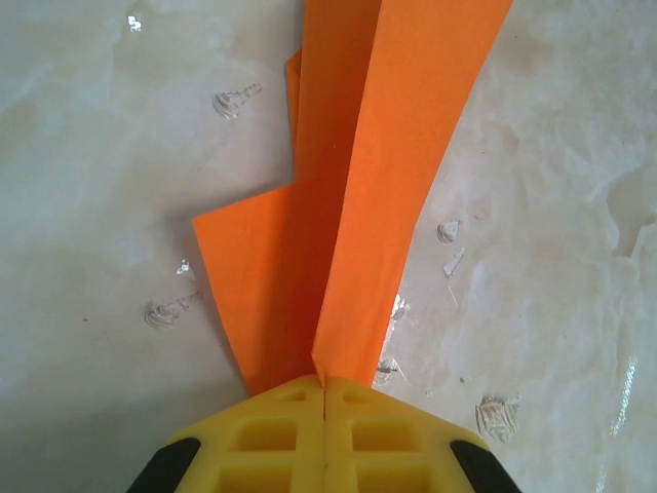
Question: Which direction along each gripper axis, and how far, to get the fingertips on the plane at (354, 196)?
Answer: 0.8 cm right, then 3.7 cm up, then 3.6 cm forward

